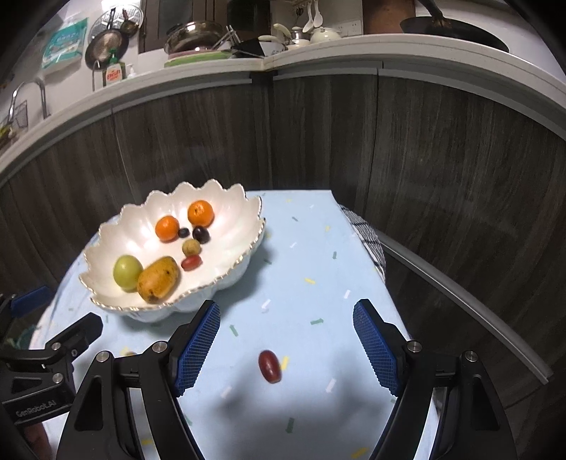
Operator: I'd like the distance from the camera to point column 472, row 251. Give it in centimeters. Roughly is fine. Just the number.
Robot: 26
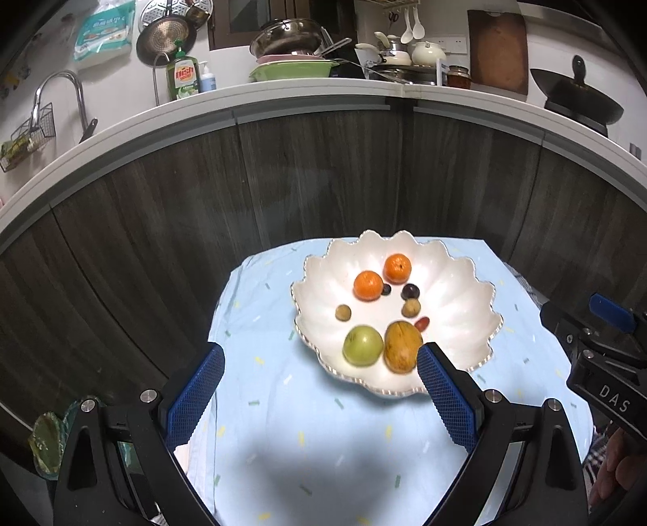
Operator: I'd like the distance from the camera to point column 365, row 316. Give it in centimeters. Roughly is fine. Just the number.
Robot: 36
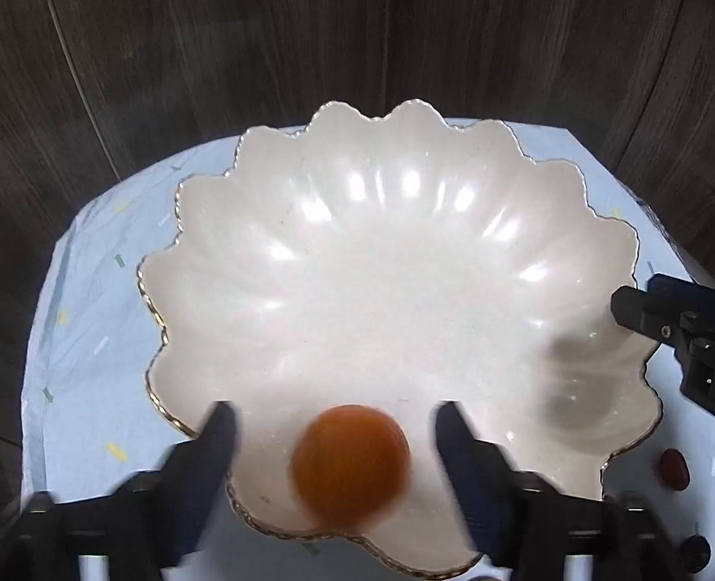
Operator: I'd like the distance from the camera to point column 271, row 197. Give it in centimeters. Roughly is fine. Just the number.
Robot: 24
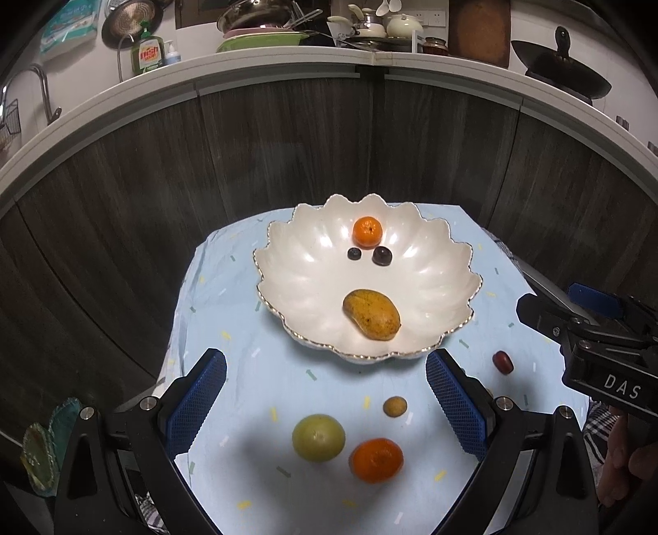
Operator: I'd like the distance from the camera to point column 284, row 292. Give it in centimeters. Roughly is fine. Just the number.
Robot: 31
